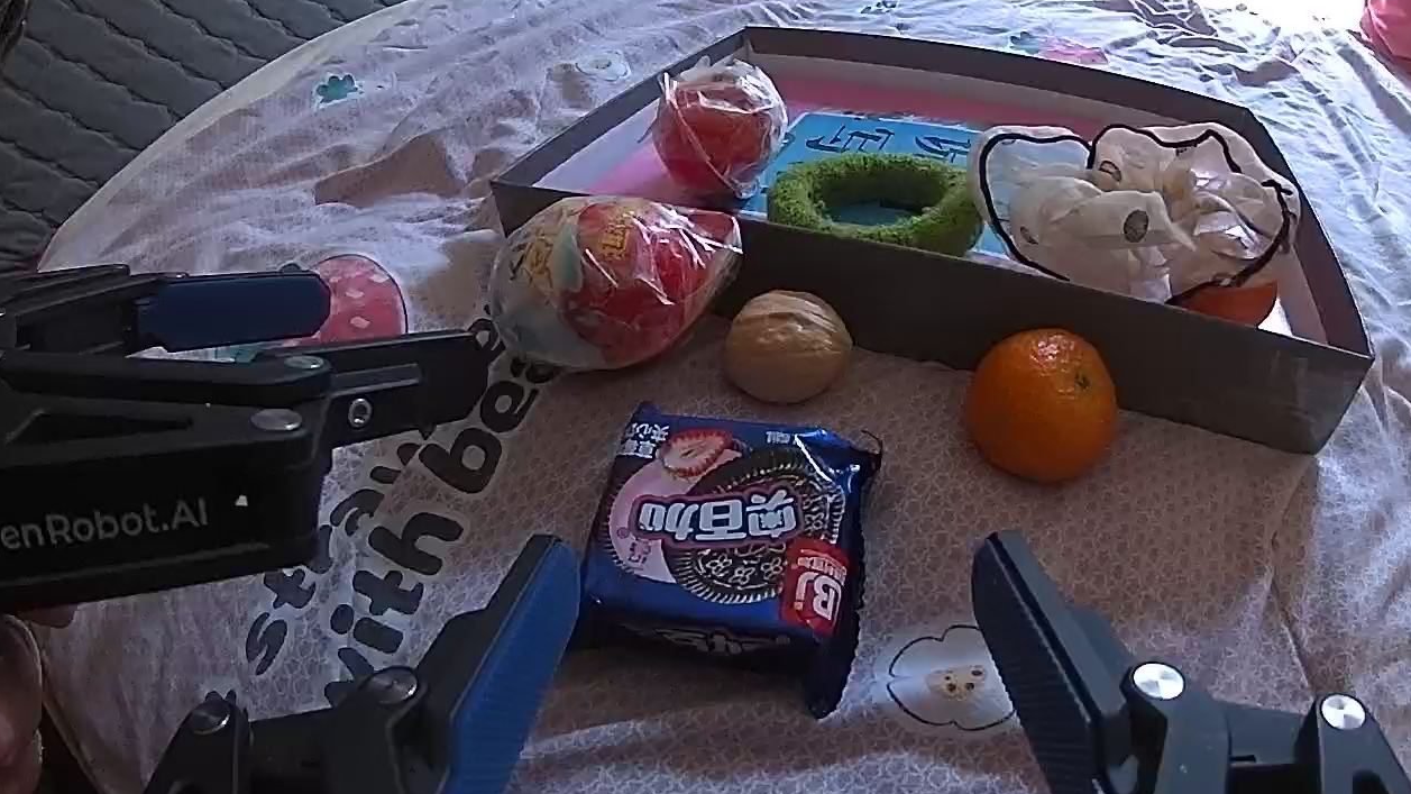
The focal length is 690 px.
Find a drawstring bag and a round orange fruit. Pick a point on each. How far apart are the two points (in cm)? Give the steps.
Drawstring bag: pixel (1157, 213), depth ~ 16.4 cm
Round orange fruit: pixel (1040, 395), depth ~ 15.7 cm
Difference in the image plane ~ 6.3 cm
Depth difference = 16.4 - 15.7 = 0.7 cm
Distance = sqrt(difference in the image plane**2 + depth difference**2) = sqrt(6.3**2 + 0.7**2) = 6.3 cm
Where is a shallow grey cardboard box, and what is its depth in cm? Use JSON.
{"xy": [1182, 365], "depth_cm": 16.8}
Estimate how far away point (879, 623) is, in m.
0.146
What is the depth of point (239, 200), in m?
0.303
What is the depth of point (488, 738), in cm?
7.2
